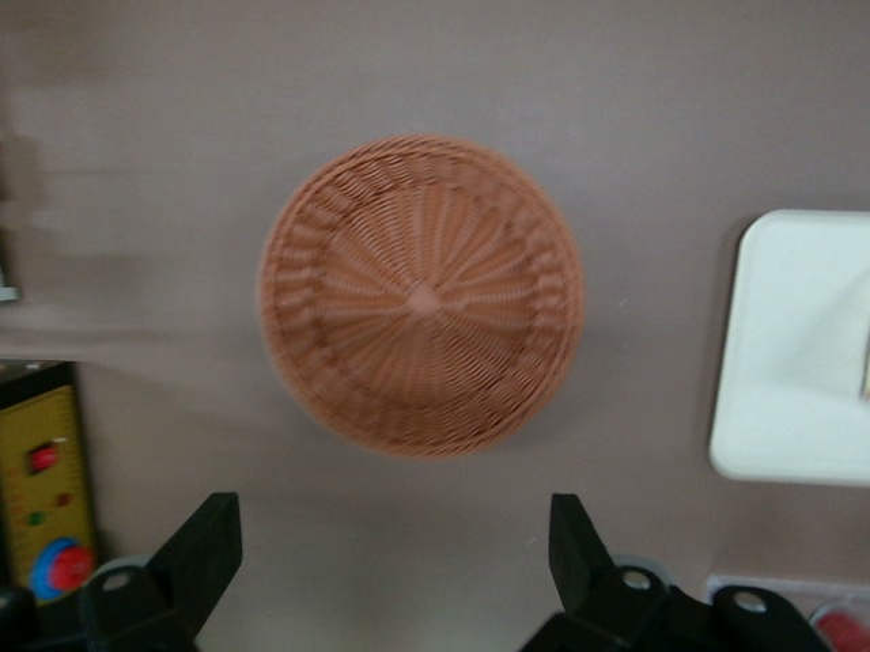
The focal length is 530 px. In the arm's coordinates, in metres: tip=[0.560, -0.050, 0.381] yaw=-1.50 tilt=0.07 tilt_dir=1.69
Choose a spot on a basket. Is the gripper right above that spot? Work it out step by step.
Basket: pixel (422, 277)
Spot straight below the gripper: (448, 324)
Gap right in the picture ≈ -0.026 m
Gap up in the picture ≈ 0.045 m
Picture right, in the arm's axes = (cos(yaw), sin(yaw)) = (cos(-1.50), sin(-1.50)) = (0.071, -0.997)
Picture up, in the arm's axes = (-sin(yaw), cos(yaw)) = (0.997, 0.071)
Move = gap right · picture right + gap up · picture up = -0.026 · (0.071, -0.997) + 0.045 · (0.997, 0.071) = (0.043, 0.029) m
New position = tip + move = (0.560, -0.050) + (0.043, 0.029) = (0.603, -0.021) m
Length of the move = √(0.043² + 0.029²) = 0.052 m
Lined up (within 0.02 m)? 0.052 ≥ 0.02, so no
